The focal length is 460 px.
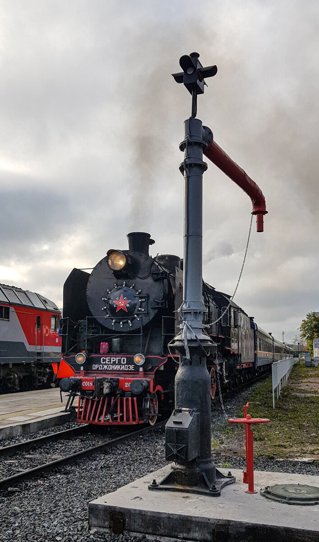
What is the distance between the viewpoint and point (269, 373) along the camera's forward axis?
34.2 m

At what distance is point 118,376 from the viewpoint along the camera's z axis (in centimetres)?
912

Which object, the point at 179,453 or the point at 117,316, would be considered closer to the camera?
the point at 179,453

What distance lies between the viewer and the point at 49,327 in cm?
2050

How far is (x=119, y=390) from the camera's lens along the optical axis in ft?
28.4

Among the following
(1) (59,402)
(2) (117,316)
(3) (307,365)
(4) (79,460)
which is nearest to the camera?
(4) (79,460)

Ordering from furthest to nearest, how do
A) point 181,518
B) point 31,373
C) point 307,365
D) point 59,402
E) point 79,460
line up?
point 307,365, point 31,373, point 59,402, point 79,460, point 181,518

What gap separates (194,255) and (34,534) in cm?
307

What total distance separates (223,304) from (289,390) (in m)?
6.34

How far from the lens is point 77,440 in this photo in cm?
834

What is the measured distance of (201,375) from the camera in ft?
15.2

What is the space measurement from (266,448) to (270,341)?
28.5m

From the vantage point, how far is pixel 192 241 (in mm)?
4973

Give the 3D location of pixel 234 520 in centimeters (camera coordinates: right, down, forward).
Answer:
(59, 198, 362)

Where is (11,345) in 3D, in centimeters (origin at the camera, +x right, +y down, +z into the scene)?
(-556, 279, 1712)

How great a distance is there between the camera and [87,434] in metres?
8.98

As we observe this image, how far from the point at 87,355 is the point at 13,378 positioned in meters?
9.31

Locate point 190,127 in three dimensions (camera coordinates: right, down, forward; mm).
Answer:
(342, -1598, 5086)

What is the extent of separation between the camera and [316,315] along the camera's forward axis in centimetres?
6725

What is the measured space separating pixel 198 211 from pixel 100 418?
5566 mm

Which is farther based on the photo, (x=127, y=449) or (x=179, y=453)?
(x=127, y=449)

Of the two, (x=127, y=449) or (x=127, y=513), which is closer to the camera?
(x=127, y=513)

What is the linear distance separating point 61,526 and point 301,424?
6925 mm
